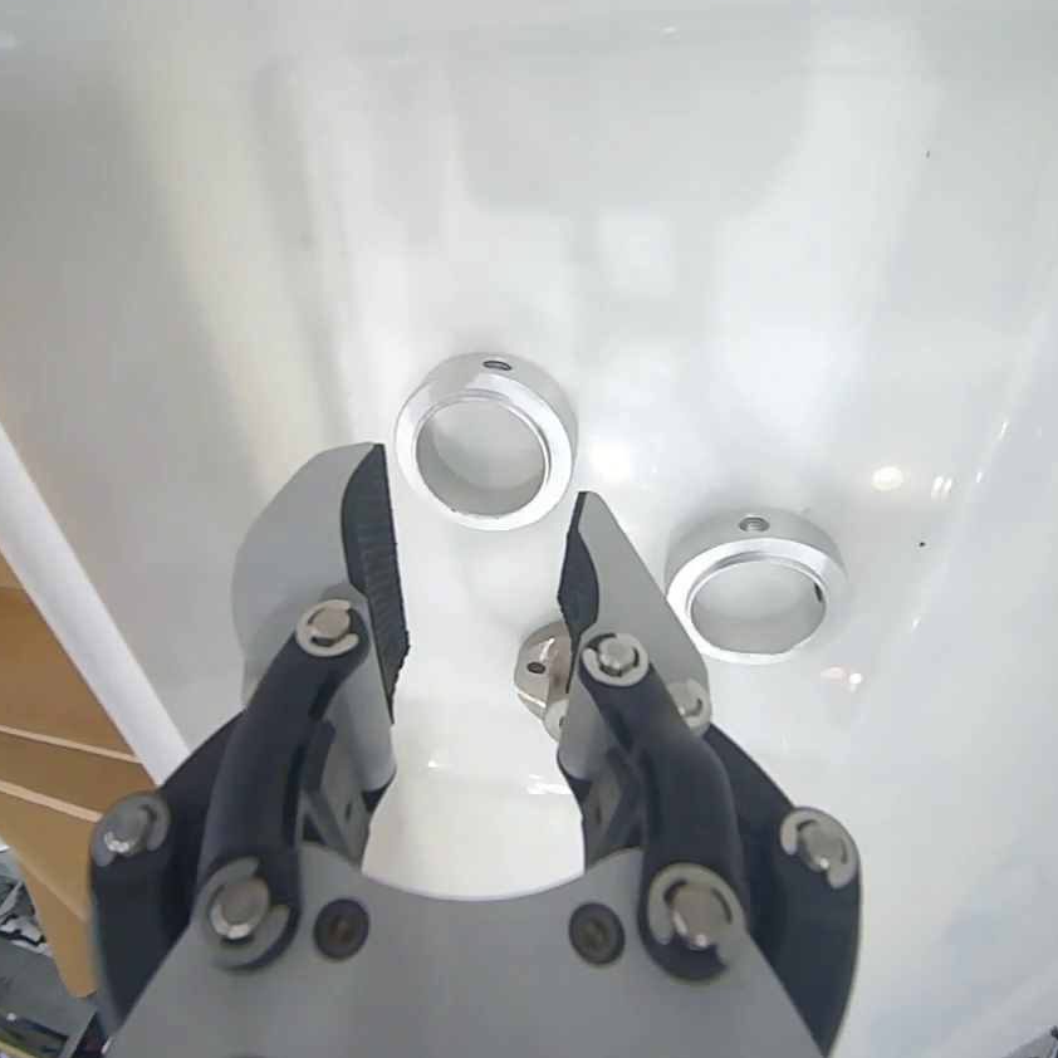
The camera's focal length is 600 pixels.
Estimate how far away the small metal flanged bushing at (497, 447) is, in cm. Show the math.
Actual span ≈ 4.9 cm
Endpoints: (422, 384), (559, 498)
Apparent span = √((559 - 422)² + (498 - 384)²) = 178 px
Depth = focal length × actual span / apparent span = 600 × 4.9 / 178 = 16.5 cm
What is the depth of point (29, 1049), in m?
2.83
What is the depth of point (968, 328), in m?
0.13
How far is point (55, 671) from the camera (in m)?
0.23
